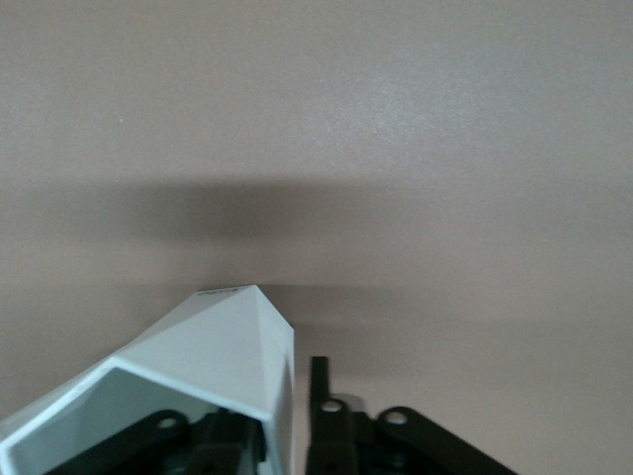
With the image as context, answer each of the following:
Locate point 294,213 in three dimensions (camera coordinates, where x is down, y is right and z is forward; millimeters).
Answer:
(-13, -12, 194)

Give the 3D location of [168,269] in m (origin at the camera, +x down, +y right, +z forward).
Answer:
(0.016, -0.079, 0.202)

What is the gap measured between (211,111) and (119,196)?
0.065 meters

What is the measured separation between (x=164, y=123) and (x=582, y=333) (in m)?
0.241

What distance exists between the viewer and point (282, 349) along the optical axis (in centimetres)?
17.3

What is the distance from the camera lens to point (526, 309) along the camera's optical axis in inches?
7.83

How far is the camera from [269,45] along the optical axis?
0.179 m

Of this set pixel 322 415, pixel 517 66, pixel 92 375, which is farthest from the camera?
pixel 517 66

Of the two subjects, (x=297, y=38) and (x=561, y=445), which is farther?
(x=561, y=445)

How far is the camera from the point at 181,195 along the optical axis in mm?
194

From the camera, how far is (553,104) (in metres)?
0.179

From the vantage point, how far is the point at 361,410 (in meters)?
0.213

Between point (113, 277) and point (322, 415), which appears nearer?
point (322, 415)

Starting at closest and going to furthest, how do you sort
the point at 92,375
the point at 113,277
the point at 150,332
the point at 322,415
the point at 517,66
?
the point at 322,415 → the point at 92,375 → the point at 150,332 → the point at 517,66 → the point at 113,277

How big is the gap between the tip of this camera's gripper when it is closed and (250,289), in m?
0.053

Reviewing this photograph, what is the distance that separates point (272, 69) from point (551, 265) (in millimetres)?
170

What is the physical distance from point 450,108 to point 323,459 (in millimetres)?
159

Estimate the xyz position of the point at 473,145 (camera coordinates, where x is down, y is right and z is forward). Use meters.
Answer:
(-0.045, 0.075, 0.184)

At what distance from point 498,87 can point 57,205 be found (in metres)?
0.228

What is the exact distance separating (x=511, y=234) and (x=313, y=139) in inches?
4.34

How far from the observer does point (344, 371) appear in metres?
0.209

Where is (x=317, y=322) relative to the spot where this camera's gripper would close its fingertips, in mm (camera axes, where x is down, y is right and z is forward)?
(-16, 10, 40)

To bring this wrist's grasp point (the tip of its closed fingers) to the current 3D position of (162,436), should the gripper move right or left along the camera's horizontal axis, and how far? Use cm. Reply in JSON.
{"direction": "left", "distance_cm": 3.2}

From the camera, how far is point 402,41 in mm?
177

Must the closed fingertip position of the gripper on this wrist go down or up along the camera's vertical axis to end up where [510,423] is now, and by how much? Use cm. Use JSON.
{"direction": "down", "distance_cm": 4.3}

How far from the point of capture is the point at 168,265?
0.660ft

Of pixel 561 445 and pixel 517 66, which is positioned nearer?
pixel 517 66
